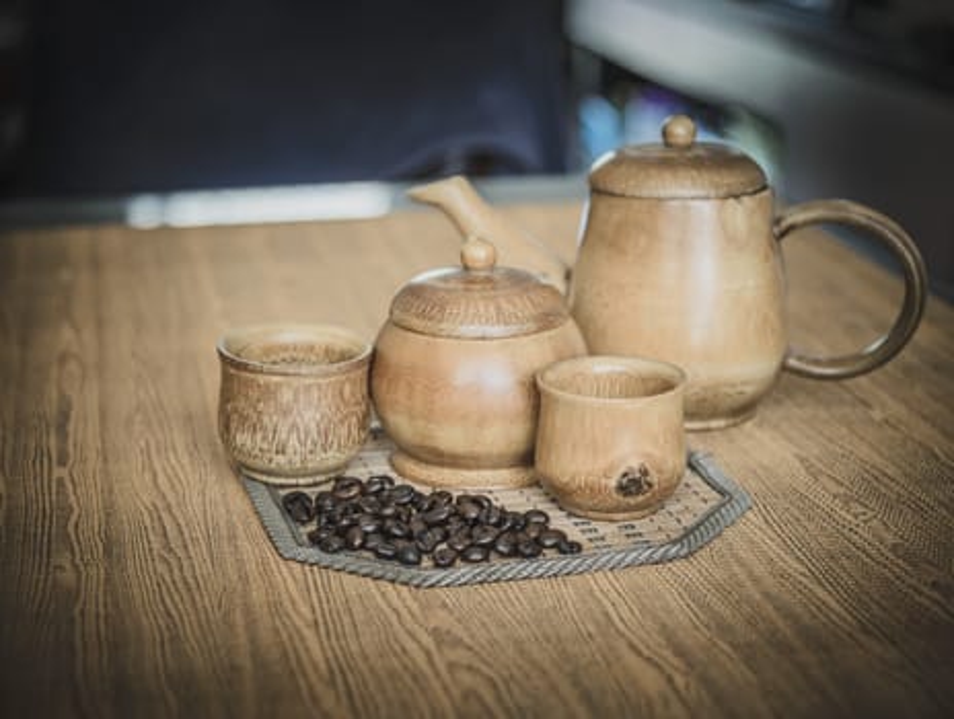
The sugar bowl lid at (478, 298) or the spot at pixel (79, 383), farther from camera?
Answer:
The more distant is the spot at pixel (79, 383).
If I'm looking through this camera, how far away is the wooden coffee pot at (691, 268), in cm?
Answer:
The camera is 96.0 centimeters from the wooden coffee pot at (691, 268).
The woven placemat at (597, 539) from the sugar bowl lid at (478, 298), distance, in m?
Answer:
Somewhere around 0.106 meters.
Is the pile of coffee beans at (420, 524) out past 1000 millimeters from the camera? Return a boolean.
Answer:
False
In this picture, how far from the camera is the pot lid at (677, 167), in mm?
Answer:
I'd say 957 millimeters.
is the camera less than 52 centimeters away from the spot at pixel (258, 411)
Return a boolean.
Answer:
False
